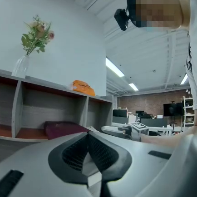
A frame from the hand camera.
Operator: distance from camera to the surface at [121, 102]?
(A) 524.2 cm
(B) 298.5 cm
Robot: A
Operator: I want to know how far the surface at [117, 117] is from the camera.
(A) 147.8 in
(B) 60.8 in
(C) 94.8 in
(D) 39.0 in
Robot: C
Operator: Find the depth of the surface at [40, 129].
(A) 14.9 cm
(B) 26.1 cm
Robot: B
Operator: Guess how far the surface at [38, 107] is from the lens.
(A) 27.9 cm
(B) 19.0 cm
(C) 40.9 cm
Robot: A
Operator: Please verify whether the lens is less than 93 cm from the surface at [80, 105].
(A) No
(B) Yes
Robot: B
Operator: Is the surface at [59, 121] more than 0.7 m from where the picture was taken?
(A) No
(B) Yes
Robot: A
